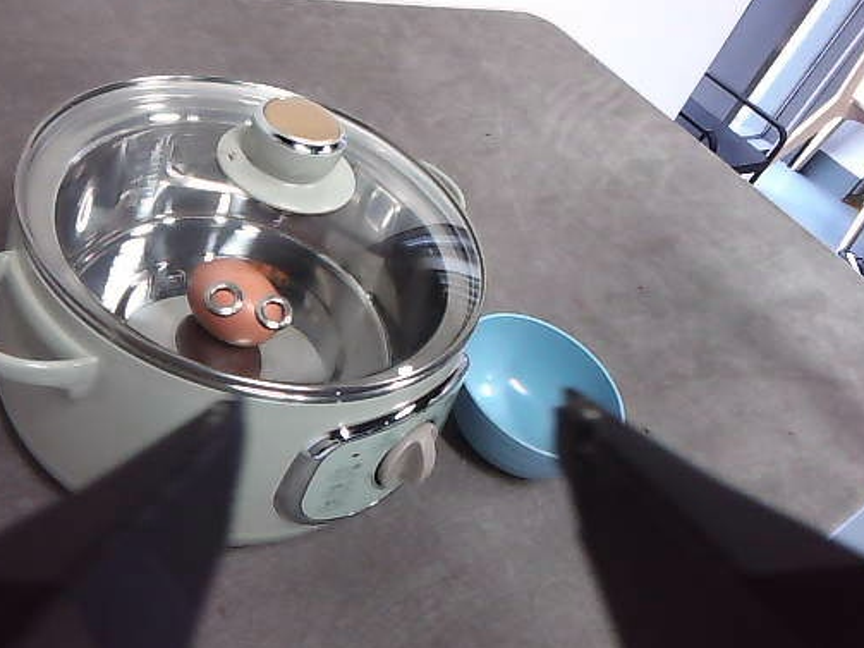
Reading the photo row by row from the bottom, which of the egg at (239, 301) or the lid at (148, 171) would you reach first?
The egg
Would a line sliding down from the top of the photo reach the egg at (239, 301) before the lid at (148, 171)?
No
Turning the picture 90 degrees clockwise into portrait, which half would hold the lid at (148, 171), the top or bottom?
Top
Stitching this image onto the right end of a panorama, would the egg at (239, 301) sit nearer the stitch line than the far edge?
Yes
